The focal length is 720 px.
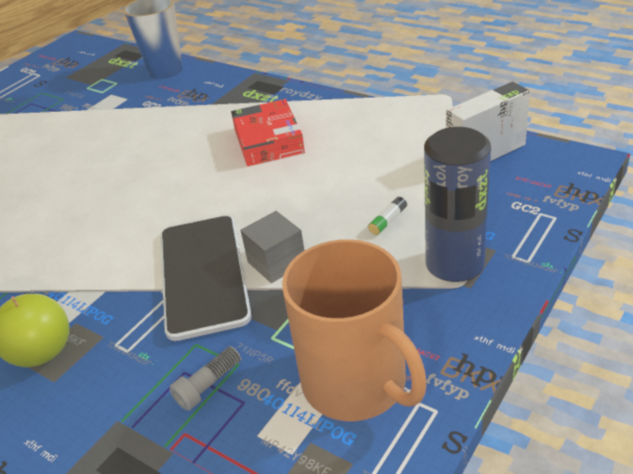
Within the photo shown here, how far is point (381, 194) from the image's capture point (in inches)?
29.49

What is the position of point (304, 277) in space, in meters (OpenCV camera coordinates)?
(-0.009, 0.031, 0.537)

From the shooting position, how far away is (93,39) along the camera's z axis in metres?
1.15

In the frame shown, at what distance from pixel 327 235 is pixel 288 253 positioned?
0.06m

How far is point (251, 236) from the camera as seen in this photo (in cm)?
65.3

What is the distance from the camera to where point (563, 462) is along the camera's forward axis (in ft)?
4.77

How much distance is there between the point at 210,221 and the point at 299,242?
119 mm

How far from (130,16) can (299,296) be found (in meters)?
0.58

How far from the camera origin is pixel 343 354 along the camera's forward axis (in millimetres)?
491

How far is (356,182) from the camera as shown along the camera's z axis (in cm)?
76.9

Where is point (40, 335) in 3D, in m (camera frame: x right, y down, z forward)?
(-0.225, 0.080, 0.587)

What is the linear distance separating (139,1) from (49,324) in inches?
22.31

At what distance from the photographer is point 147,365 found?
60.5cm

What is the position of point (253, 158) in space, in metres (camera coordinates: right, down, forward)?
(-0.071, -0.089, 0.810)

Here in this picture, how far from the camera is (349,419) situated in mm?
539

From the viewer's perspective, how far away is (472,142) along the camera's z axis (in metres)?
0.56

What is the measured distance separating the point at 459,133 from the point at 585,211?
0.20 m
